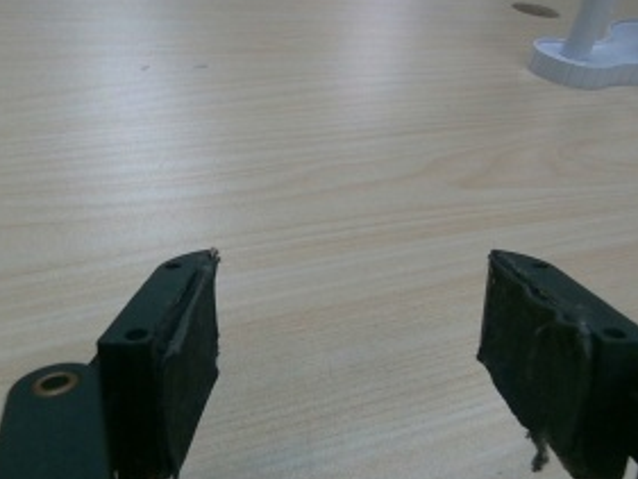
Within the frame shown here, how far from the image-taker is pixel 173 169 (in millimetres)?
213

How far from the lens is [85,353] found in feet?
0.454

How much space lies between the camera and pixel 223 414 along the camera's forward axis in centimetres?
12.9

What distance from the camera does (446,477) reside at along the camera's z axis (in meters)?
0.124

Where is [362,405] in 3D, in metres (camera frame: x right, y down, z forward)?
(0.012, 0.046, 0.137)

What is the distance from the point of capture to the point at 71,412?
0.190 feet

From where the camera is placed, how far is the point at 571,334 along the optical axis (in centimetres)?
7.2

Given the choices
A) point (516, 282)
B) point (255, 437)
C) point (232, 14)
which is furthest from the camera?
point (232, 14)

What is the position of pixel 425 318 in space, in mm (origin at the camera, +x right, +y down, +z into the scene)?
(36, 27, 165)

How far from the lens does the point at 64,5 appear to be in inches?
14.06

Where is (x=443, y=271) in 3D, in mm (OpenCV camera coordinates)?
(46, 12, 184)

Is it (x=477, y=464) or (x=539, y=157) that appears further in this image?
(x=539, y=157)

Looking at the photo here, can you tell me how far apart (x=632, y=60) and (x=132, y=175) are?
357mm

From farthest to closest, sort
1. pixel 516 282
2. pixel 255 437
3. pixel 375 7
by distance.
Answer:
pixel 375 7
pixel 255 437
pixel 516 282

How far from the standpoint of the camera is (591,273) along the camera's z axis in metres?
0.194

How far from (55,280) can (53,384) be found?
4.17 inches

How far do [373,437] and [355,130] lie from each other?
17.1 centimetres

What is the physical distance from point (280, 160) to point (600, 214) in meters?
0.149

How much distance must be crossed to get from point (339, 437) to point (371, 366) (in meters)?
0.025

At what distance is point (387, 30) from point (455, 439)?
0.347m

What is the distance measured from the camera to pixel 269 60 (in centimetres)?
32.2

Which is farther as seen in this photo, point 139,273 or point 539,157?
point 539,157

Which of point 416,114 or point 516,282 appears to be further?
point 416,114
